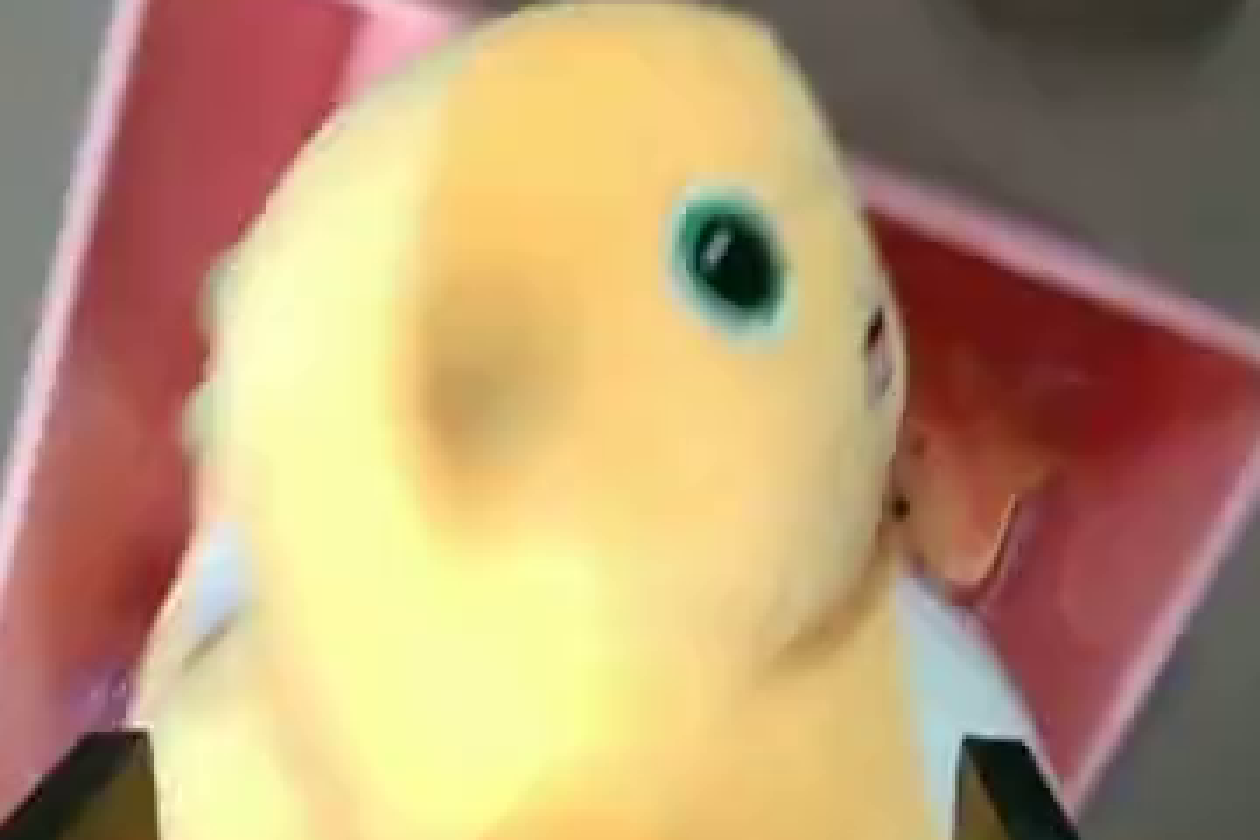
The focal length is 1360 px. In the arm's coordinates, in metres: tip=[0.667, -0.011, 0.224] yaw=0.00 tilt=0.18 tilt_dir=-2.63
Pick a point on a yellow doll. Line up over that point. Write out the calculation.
Yellow doll: at (540, 743)
Where the gripper would land: (620, 627)
Error right in the image ≈ -0.012 m
Error up in the image ≈ -0.017 m
Image right, in the arm's axes = (cos(yaw), sin(yaw)) = (cos(0.00), sin(0.00)) = (1.000, 0.000)
Image up, in the arm's axes = (-sin(yaw), cos(yaw)) = (0.000, 1.000)
Move = error right × image right + error up × image up = -0.012 × (1.000, 0.000) + (-0.017) × (0.000, 1.000) = (-0.012, -0.017) m
Goal = tip + move = (0.667, -0.011) + (-0.012, -0.017) = (0.655, -0.028) m
Length of the move = √((-0.012)² + (-0.017)²) = 0.021 m
Lined up before the move (within 0.02 m)? 0.021 ≥ 0.02, so no
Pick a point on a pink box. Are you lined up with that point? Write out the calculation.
Pink box: at (1163, 404)
Where the gripper would land: (620, 627)
Error right in the image ≈ 0.097 m
Error up in the image ≈ -0.002 m
Image right, in the arm's axes = (cos(yaw), sin(yaw)) = (cos(0.00), sin(0.00)) = (1.000, 0.000)
Image up, in the arm's axes = (-sin(yaw), cos(yaw)) = (0.000, 1.000)
Move = error right × image right + error up × image up = 0.097 × (1.000, 0.000) + (-0.002) × (0.000, 1.000) = (0.097, -0.002) m
Goal = tip + move = (0.667, -0.011) + (0.097, -0.002) = (0.764, -0.013) m
Length of the move = √(0.097² + (-0.002)²) = 0.097 m
Lined up (within 0.02 m)? 0.097 ≥ 0.02, so no
